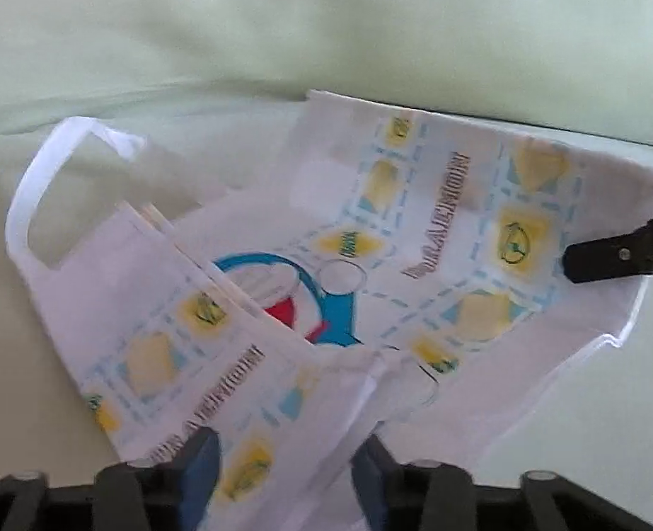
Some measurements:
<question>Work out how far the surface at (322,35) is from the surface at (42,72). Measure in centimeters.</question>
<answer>30.8 centimeters</answer>
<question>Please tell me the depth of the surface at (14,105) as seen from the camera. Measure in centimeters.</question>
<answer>51.7 centimeters</answer>
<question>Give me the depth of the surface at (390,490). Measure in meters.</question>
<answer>0.100 meters</answer>
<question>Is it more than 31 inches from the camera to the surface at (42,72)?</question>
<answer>no</answer>
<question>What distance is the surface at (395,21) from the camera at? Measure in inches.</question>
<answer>19.2 inches</answer>
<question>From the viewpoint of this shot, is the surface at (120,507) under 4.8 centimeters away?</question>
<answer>no</answer>
